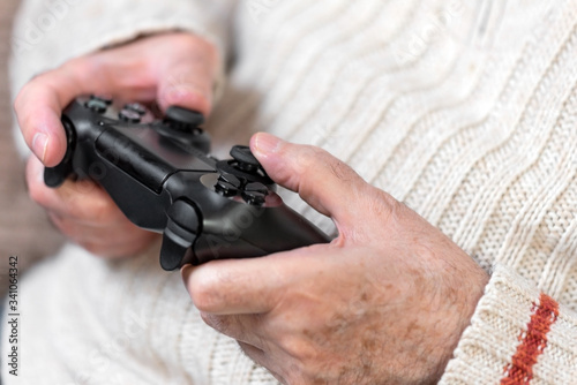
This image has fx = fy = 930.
Q1. How much distance separates the camera from the video game controller at pixel (x=178, y=183)?
[A] 0.66 m
[B] 0.19 m
[C] 0.43 m
[D] 0.29 m
A1. C

Q2. pixel (x=499, y=0) vs pixel (x=351, y=187), which is further away
[A] pixel (x=499, y=0)
[B] pixel (x=351, y=187)
A2. A

Q3. Distance from the video game controller at pixel (x=178, y=183) to pixel (x=499, y=0)?
[A] 0.48 m
[B] 0.06 m
[C] 0.12 m
[D] 0.24 m
A3. D

Q4. Between pixel (x=356, y=261) and pixel (x=494, y=16), which is further from where the shot was taken?
[A] pixel (x=494, y=16)
[B] pixel (x=356, y=261)
A4. A

